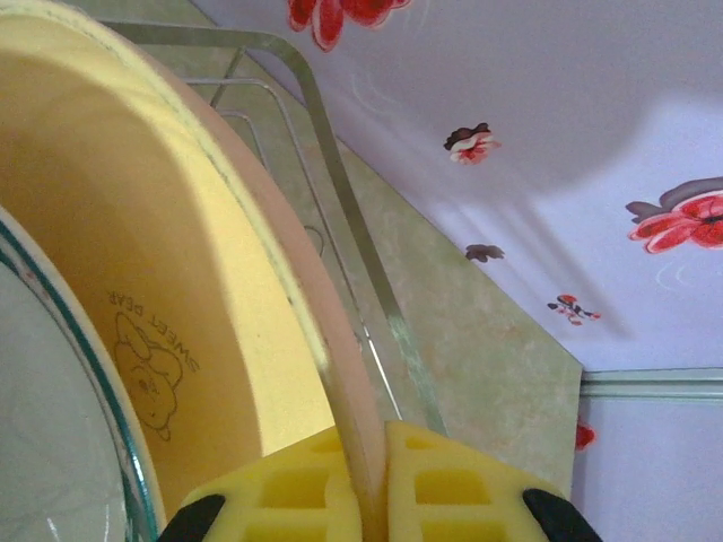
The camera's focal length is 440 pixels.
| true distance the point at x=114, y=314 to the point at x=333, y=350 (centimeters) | 11 |
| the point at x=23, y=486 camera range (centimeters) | 11 |
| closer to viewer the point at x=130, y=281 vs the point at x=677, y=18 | point at x=130, y=281 |
